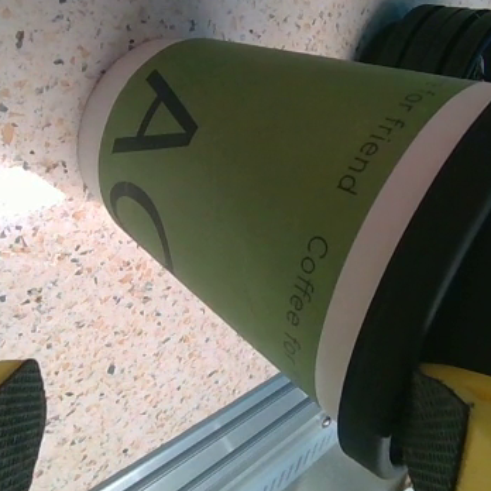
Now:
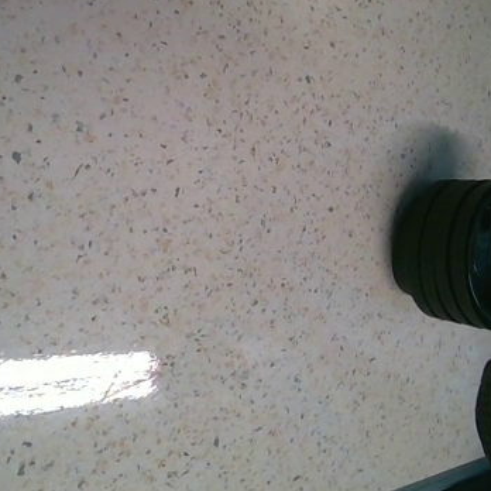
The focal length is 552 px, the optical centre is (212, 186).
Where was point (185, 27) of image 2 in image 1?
out of view
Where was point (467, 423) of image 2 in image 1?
hidden
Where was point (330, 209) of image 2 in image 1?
hidden
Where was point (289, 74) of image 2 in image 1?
out of view
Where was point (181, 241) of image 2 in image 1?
[35, 124]
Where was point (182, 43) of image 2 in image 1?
out of view
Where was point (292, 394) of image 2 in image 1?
hidden
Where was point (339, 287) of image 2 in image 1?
hidden
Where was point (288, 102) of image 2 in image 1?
out of view
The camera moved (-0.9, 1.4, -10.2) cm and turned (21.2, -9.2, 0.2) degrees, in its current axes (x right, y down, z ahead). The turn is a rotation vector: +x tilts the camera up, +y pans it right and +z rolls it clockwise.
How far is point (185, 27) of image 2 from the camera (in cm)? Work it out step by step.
Same point in image 1: out of view, so can't triangulate
Depth ≈ 24.1 cm
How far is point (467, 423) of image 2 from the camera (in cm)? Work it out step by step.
Same point in image 1: hidden, so can't triangulate
Depth ≈ 43.5 cm
